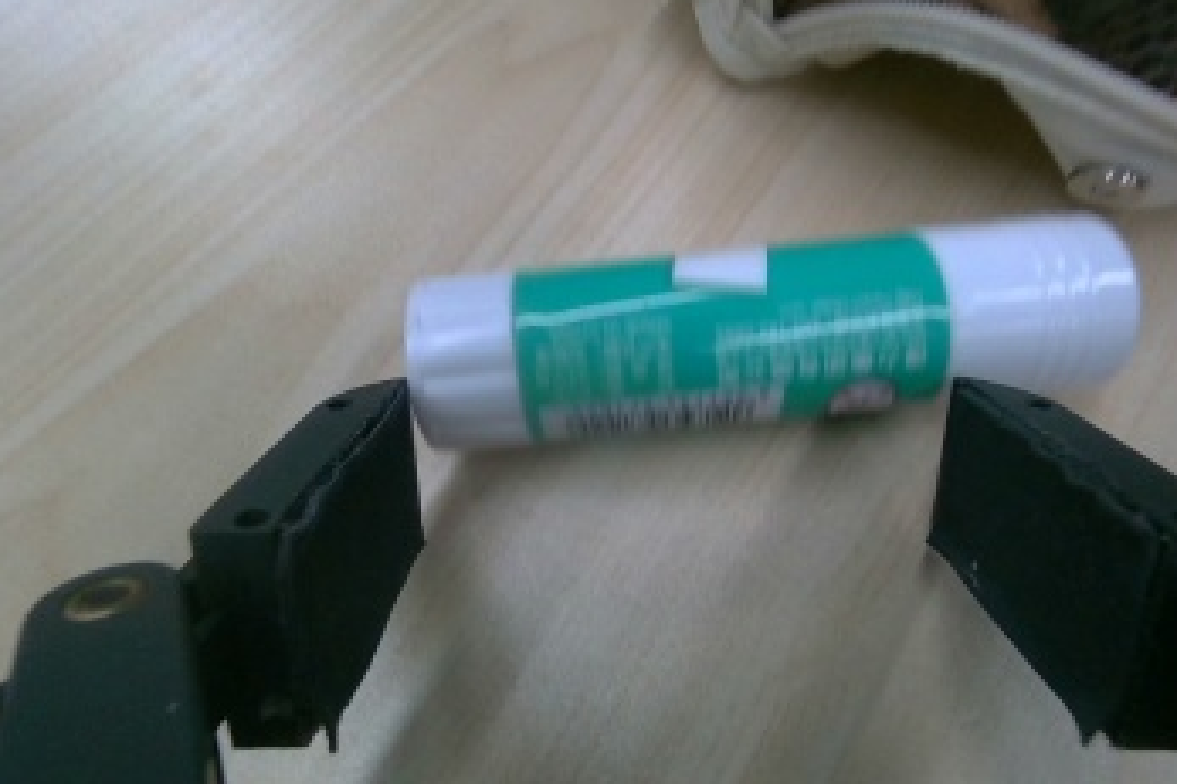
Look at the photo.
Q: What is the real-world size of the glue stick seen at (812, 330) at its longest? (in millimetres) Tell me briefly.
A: The longest measurement of the glue stick seen at (812, 330) is around 93mm.
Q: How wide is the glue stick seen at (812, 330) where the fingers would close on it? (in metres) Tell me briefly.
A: For the glue stick seen at (812, 330), the width is 0.025m.
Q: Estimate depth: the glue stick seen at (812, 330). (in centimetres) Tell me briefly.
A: In camera coordinates, the glue stick seen at (812, 330) has a depth of 10.3cm.
